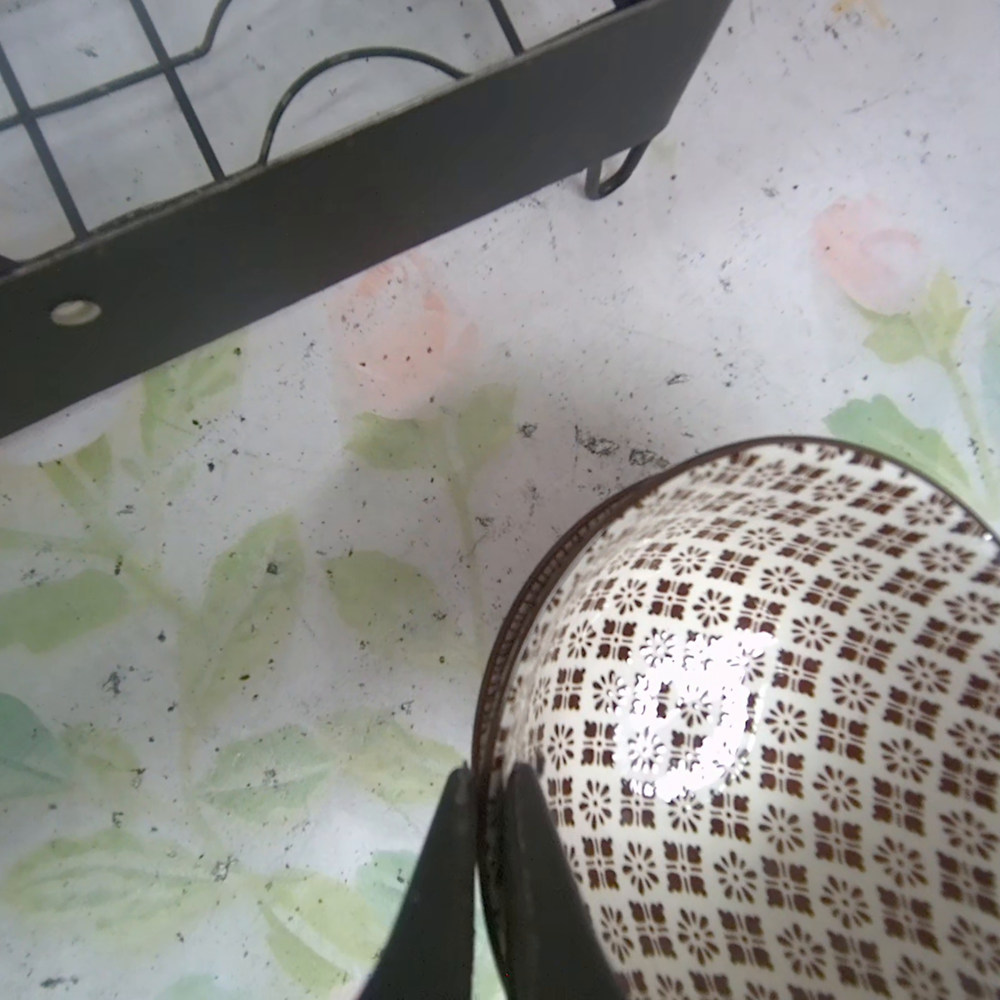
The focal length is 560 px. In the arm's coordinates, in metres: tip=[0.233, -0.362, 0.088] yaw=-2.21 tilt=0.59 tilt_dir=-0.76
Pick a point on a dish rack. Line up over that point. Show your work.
Dish rack: pixel (147, 286)
Where the gripper would land: (489, 806)
Offset right in the image ~ -0.068 m
Offset up in the image ~ 0.090 m
Image right, in the arm's axes = (cos(yaw), sin(yaw)) = (cos(-2.21), sin(-2.21)) = (-0.597, -0.803)
Image up, in the arm's axes = (-sin(yaw), cos(yaw)) = (0.803, -0.597)
Move = offset right * image right + offset up * image up = -0.068 * (-0.597, -0.803) + 0.090 * (0.803, -0.597) = (0.113, 0.001) m
Target = tip + move = (0.233, -0.362) + (0.113, 0.001) = (0.346, -0.361) m
Length of the move = sqrt(0.113**2 + 0.001**2) = 0.113 m
Lined up already (within 0.02 m)? 0.113 >= 0.02, so no
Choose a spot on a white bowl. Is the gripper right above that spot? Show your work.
White bowl: pixel (839, 692)
Where the gripper would land: (489, 806)
Offset right in the image ~ 0.088 m
Offset up in the image ~ 0.008 m
Image right, in the arm's axes = (cos(yaw), sin(yaw)) = (cos(-2.21), sin(-2.21)) = (-0.597, -0.803)
Image up, in the arm's axes = (-sin(yaw), cos(yaw)) = (0.803, -0.597)
Move = offset right * image right + offset up * image up = 0.088 * (-0.597, -0.803) + 0.008 * (0.803, -0.597) = (-0.046, -0.075) m
Target = tip + move = (0.233, -0.362) + (-0.046, -0.075) = (0.187, -0.437) m
Length of the move = sqrt((-0.046)**2 + (-0.075)**2) = 0.088 m
Lined up (within 0.02 m)? 0.088 >= 0.02, so no
